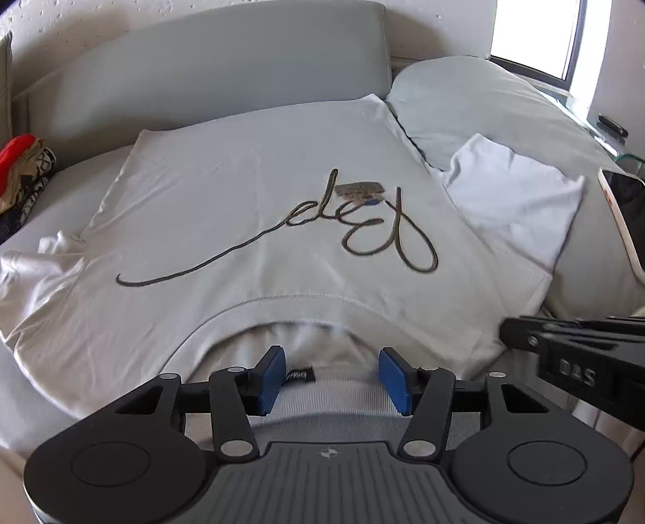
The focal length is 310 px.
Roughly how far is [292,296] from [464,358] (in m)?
0.11

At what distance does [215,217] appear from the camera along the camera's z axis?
0.960ft

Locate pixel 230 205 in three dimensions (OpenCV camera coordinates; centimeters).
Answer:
(-9.3, -5.8, 30.8)

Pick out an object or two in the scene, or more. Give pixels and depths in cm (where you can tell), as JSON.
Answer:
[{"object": "sofa", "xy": [224, 68], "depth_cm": 51.3}, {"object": "collar", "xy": [308, 388], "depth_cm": 15.2}, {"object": "phone", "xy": [636, 223]}, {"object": "shirt", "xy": [258, 206], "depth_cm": 30.2}]

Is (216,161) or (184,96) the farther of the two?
(184,96)

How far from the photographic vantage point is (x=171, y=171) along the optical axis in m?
0.38

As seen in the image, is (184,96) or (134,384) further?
(184,96)

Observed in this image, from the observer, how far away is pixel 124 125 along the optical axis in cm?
52.1

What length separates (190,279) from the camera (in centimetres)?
22.4

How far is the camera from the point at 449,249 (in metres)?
0.24

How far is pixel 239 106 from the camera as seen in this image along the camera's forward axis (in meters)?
0.55

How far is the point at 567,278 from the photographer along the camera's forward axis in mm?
222

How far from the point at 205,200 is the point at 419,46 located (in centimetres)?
70.6

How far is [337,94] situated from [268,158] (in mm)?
283

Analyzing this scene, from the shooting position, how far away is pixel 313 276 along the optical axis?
21.7cm

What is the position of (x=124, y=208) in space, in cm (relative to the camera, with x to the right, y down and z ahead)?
(-24.3, -6.9, 32.6)

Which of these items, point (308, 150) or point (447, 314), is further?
point (308, 150)

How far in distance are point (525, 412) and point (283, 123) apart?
0.50 m
